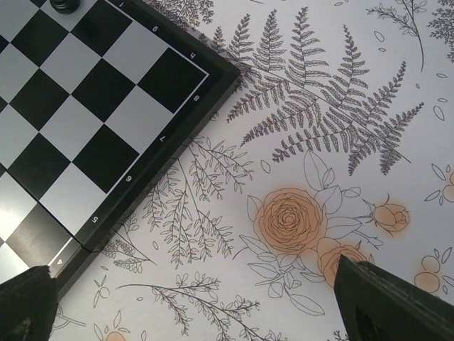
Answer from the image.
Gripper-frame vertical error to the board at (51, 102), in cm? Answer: The gripper should go 2.8 centimeters up.
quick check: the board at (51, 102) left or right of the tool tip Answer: The answer is left.
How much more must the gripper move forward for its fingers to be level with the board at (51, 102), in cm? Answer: Approx. 12.5 centimeters.
